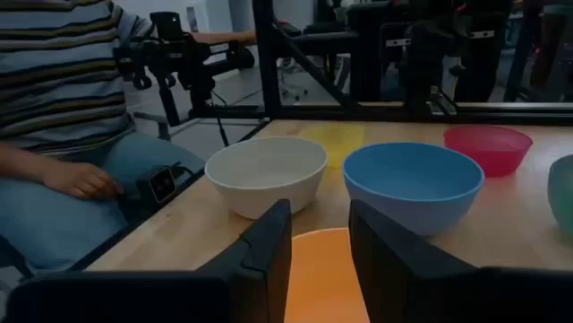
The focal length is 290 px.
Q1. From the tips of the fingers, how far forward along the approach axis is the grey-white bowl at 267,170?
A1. about 35.7 centimetres

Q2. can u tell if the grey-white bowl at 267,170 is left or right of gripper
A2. left

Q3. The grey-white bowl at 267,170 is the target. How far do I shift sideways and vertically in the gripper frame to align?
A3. left by 4.6 centimetres, down by 12.9 centimetres

